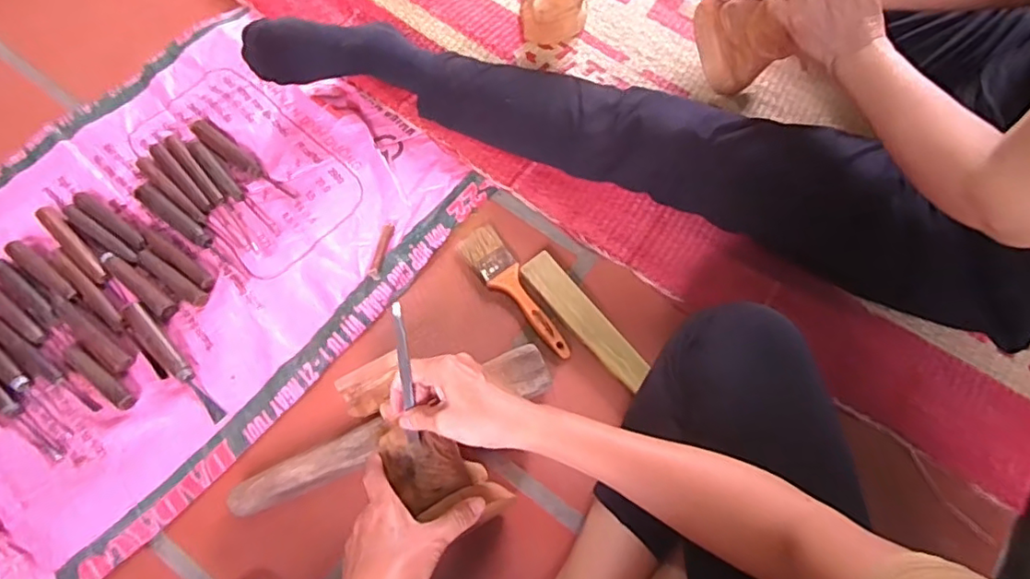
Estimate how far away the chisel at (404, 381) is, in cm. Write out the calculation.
Edge pixels: (396, 300), (413, 444)
Actual size across the line of sight ≈ 12.7 cm
Size in pixels = √((413 - 396)² + (444 - 300)²) = 145 px
Focal length ≈ 590 px
Distance from the camera = focal length × actual size / size in pixels = 590 × 12.7 / 145 = 51.7 cm
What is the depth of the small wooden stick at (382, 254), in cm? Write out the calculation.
Edge pixels: (390, 223), (372, 278)
Actual size across the line of sight ≈ 6.8 cm
Size in pixels = √((390 - 372)² + (278 - 223)²) = 58 px
Distance from the camera = focal length × actual size / size in pixels = 590 × 6.8 / 58 = 69.2 cm
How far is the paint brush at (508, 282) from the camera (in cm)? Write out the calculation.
Edge pixels: (470, 231), (565, 360)
Actual size across the line of sight ≈ 18.2 cm
Size in pixels = √((565 - 470)² + (360 - 231)²) = 160 px
Distance from the camera = focal length × actual size / size in pixels = 590 × 18.2 / 160 = 67.1 cm
